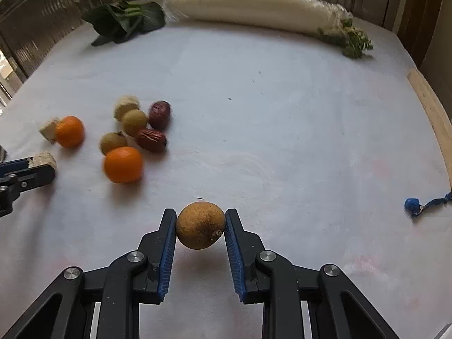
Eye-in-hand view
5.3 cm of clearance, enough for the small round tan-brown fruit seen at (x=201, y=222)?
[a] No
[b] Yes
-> b
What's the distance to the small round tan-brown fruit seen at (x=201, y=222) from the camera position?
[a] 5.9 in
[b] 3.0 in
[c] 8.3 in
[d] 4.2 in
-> d
